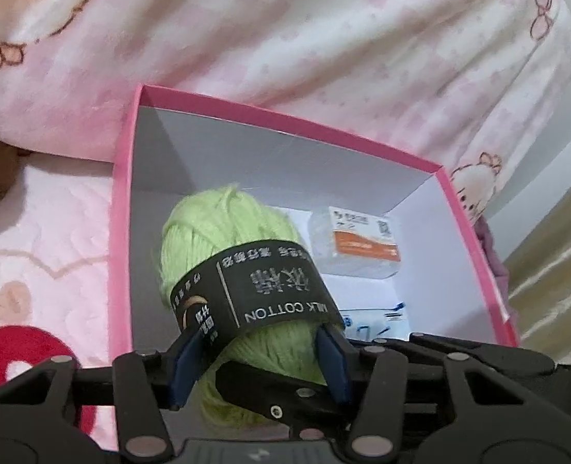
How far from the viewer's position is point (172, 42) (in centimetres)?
21.4

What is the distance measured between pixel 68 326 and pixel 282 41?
24.3 cm

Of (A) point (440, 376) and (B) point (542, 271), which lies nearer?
(A) point (440, 376)

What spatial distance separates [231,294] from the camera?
151mm

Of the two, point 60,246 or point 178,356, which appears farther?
point 60,246

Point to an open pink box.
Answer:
[123,214]

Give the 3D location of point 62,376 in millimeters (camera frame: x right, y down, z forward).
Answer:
(-53, 34, 76)

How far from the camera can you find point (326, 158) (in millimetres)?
306

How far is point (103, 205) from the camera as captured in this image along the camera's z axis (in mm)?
274

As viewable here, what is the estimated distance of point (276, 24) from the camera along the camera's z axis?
0.790 ft

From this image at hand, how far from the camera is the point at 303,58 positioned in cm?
26.2

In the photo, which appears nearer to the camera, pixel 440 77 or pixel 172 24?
pixel 172 24

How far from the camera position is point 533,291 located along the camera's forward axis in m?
0.673

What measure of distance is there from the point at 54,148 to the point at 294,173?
18.9cm

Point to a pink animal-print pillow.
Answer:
(253, 19)

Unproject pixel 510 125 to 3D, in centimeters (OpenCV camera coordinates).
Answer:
(26.2, -12.4, 37.9)

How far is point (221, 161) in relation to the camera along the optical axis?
286mm

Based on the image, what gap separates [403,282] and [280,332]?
0.258 meters

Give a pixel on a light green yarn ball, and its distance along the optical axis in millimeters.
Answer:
(224, 231), 170 millimeters

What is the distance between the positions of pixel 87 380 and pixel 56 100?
0.623 ft
